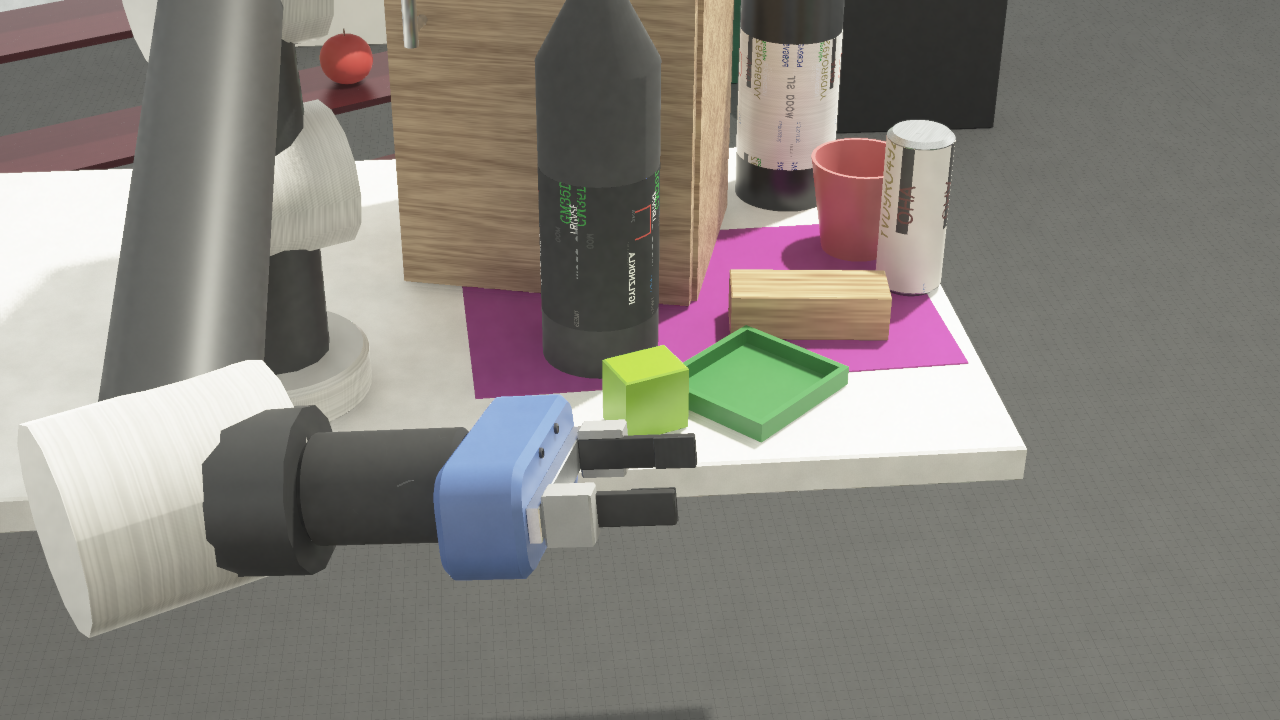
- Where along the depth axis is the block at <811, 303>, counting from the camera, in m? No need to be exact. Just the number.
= 1.3
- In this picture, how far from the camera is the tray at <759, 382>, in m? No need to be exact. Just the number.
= 1.3
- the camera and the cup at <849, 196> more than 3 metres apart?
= No.
